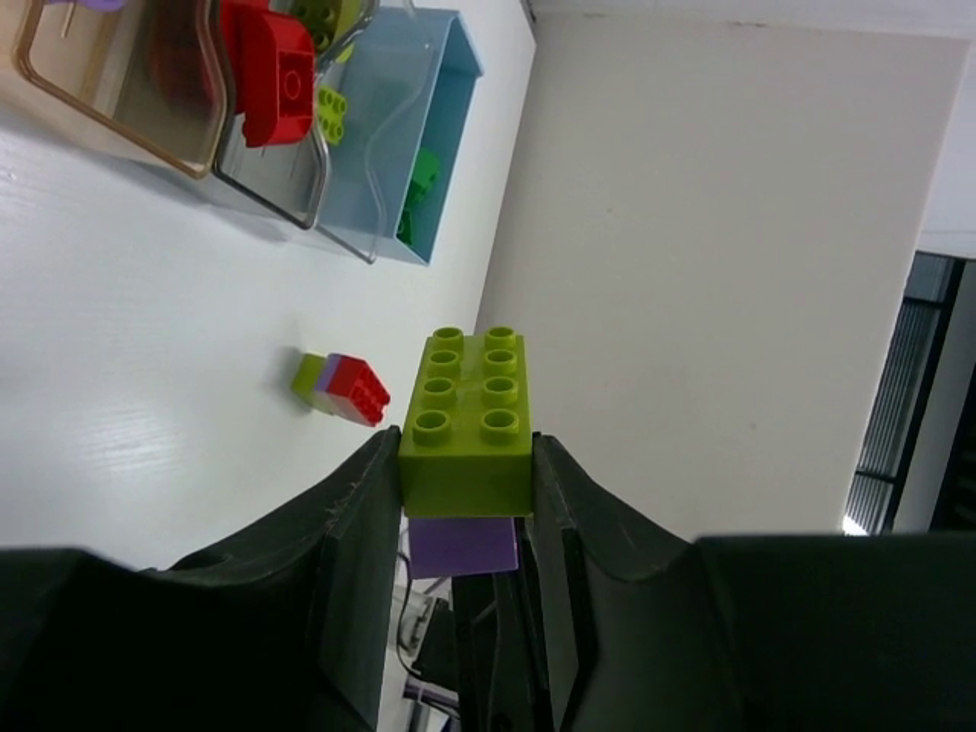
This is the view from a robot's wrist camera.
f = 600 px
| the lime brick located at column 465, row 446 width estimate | 30 mm. |
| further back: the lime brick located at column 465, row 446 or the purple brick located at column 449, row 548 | The purple brick. |
